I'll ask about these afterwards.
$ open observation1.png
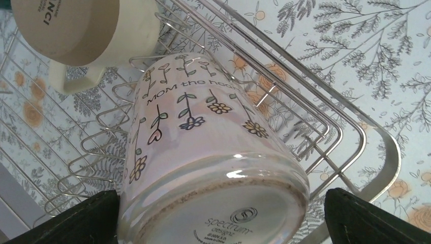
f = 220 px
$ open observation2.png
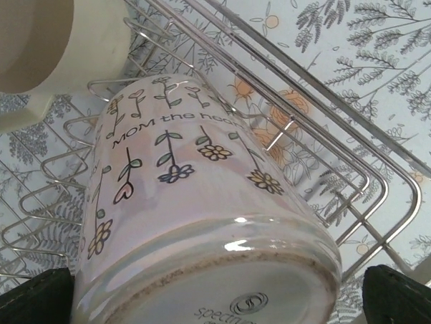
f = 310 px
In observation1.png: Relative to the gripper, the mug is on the left.
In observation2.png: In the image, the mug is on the left.
